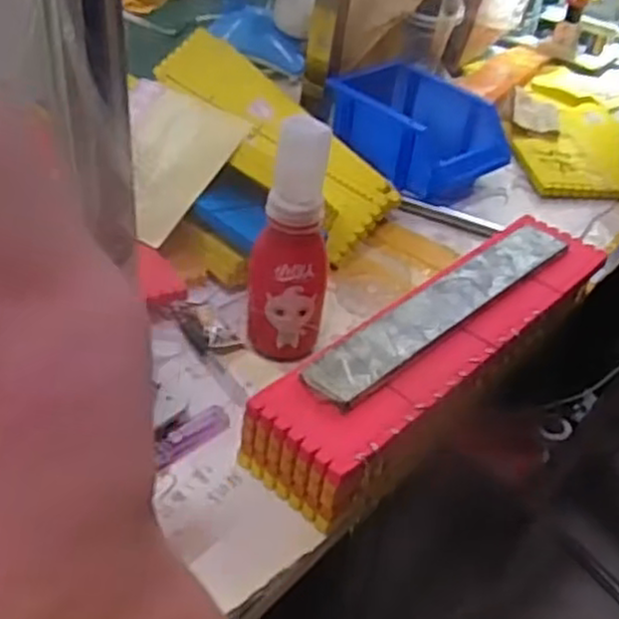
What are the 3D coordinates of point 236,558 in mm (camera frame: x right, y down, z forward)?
(-44, 149, 452)

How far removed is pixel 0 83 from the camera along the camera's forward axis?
455mm

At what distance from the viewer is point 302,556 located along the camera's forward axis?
46.0cm

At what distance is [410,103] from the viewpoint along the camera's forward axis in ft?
3.014

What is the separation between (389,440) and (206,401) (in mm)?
144

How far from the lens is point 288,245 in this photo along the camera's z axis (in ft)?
1.777

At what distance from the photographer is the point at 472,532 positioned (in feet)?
2.557

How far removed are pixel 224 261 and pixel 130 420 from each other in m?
0.482

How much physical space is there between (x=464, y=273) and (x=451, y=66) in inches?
21.76

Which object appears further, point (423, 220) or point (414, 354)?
point (423, 220)

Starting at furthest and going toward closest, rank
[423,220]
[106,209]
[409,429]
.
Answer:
[423,220] → [409,429] → [106,209]

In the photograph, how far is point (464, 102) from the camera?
862mm

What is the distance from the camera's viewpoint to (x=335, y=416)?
1.538 ft

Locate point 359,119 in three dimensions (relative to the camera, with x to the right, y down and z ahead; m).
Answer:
(0.056, -0.211, 0.846)

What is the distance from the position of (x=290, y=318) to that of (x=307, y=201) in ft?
0.299

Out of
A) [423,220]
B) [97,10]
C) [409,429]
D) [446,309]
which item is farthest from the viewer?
[423,220]

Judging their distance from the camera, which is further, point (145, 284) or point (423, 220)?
point (423, 220)

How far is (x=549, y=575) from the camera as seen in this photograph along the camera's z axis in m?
1.286

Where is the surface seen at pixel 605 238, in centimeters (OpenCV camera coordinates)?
(30.3, -7.3, 79.0)

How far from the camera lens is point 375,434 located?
1.526 feet

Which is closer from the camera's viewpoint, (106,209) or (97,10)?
(97,10)

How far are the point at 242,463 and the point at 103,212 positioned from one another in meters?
0.190

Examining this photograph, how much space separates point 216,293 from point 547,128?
20.04 inches
